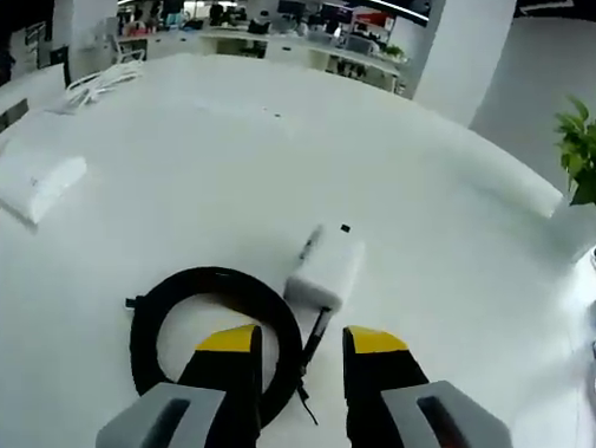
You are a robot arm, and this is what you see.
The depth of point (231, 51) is 233 centimetres.
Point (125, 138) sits 26 centimetres from the camera.
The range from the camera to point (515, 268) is 23 centimetres.
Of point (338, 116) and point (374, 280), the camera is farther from point (338, 116).
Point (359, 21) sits 351 centimetres from the camera.
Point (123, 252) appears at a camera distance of 16 centimetres.
